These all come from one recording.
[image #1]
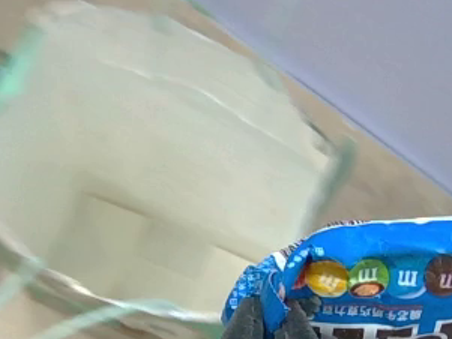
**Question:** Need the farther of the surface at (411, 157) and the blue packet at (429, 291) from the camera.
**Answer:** surface at (411, 157)

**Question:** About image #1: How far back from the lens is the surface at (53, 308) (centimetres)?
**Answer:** 52.9

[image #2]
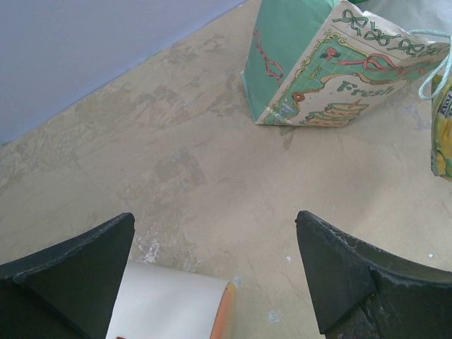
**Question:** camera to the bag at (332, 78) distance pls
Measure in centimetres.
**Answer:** 34.7

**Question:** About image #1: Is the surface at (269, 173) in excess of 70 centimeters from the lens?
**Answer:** No.

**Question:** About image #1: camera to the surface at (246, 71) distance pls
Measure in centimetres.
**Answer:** 35.4

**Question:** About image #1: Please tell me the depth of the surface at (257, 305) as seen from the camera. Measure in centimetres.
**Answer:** 13.3

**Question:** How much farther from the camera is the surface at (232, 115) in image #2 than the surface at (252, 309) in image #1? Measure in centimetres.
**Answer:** 38.4

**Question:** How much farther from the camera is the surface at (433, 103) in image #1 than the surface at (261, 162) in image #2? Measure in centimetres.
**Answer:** 11.3

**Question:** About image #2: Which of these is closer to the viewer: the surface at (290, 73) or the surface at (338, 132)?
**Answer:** surface at (290, 73)

